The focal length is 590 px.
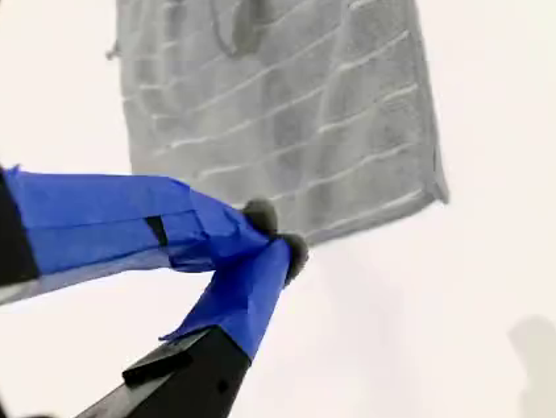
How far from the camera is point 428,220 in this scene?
10.42 inches

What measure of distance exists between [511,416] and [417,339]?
0.051 meters

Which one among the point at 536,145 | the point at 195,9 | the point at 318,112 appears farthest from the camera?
the point at 195,9

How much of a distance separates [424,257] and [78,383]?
360 millimetres

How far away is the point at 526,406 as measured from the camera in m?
0.229

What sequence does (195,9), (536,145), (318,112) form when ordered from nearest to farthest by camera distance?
(536,145), (318,112), (195,9)

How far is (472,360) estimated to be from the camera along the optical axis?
24.7 cm

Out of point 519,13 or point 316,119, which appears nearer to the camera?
point 519,13

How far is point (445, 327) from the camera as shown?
0.257 m

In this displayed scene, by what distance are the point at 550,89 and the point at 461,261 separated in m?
0.079

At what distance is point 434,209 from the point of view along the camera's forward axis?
0.862 feet

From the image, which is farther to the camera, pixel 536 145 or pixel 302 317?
pixel 302 317

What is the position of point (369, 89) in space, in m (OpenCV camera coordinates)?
(0.046, -0.060, 0.293)

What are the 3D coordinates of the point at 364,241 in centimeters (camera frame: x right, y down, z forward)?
(4.3, 1.6, 29.3)

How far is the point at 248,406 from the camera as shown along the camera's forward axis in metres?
0.369

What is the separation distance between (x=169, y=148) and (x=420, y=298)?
0.241 m

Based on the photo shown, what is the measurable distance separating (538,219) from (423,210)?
2.14 inches

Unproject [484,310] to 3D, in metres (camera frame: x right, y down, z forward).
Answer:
(0.085, 0.042, 0.243)

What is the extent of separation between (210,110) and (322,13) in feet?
0.375

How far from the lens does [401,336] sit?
276 millimetres

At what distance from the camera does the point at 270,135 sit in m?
0.350

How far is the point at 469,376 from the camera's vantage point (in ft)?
0.812
